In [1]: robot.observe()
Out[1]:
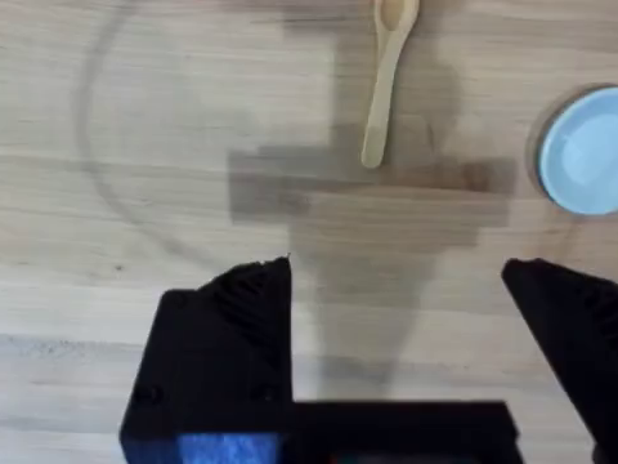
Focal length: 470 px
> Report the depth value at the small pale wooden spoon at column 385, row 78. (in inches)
11.4
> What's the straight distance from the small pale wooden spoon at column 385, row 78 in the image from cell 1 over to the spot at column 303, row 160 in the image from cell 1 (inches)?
2.8
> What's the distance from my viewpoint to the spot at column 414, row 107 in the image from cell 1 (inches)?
11.7
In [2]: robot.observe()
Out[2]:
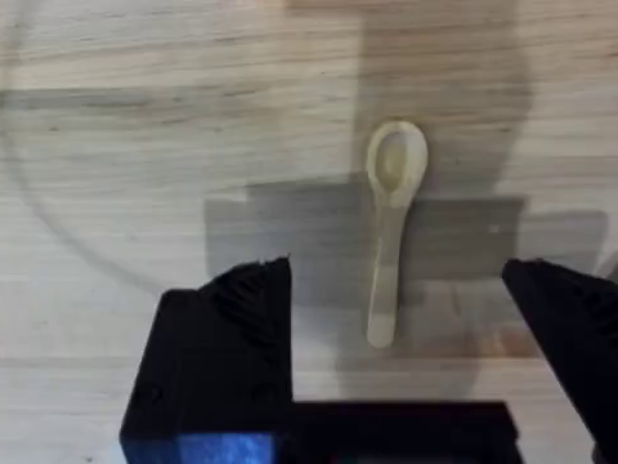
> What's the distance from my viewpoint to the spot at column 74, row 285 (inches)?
9.0
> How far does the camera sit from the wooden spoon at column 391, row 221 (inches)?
8.5
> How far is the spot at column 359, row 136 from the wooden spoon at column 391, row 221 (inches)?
1.6
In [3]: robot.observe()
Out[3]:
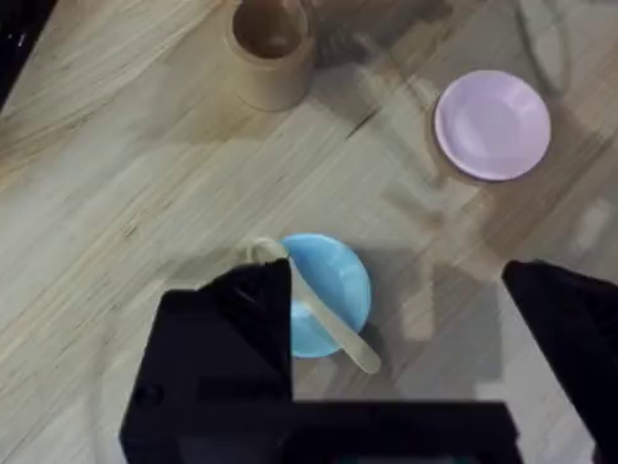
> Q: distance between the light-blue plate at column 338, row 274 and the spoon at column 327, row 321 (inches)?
1.3
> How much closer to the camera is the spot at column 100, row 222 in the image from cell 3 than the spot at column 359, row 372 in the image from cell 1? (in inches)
2.2
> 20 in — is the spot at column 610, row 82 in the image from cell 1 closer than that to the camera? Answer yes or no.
Yes
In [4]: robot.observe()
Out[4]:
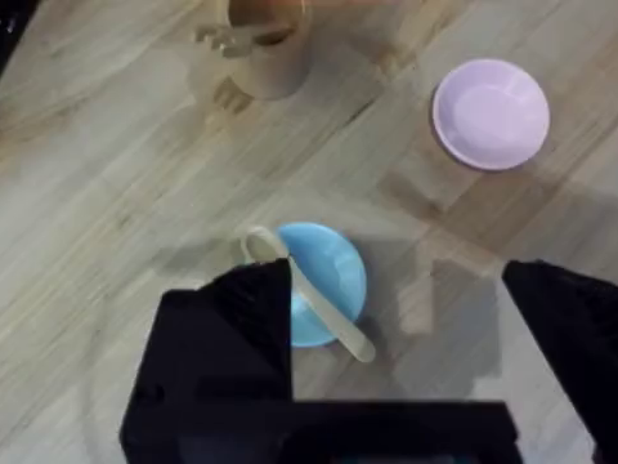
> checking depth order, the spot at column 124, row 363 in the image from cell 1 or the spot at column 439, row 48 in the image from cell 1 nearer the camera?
spot at column 439, row 48 in the image from cell 1
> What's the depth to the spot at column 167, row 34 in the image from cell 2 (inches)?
7.3
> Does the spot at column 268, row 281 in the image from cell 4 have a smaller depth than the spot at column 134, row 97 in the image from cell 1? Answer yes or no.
Yes
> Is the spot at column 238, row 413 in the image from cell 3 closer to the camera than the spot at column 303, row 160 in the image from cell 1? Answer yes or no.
Yes
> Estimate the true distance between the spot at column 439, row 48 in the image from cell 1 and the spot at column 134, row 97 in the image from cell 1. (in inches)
7.5
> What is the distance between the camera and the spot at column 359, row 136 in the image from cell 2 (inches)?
7.9
